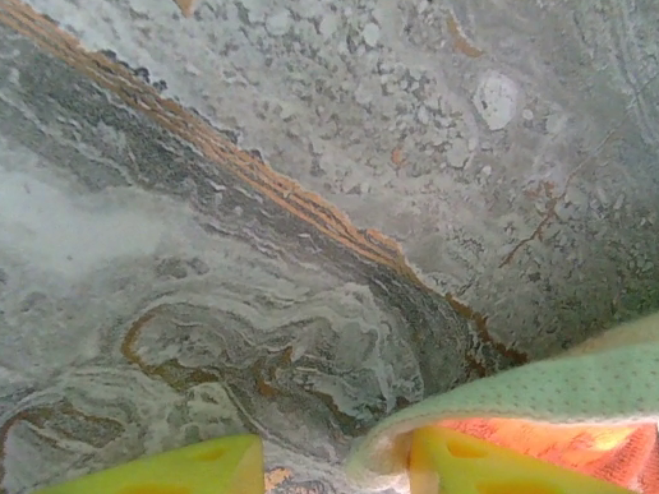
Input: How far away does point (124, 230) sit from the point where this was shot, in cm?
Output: 7.4 cm
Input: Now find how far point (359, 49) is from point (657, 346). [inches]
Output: 2.8 in
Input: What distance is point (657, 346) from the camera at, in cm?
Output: 8.3 cm
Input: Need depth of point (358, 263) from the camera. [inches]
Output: 3.6 in
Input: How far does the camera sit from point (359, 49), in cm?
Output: 8.4 cm
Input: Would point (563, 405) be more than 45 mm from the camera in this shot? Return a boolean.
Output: true
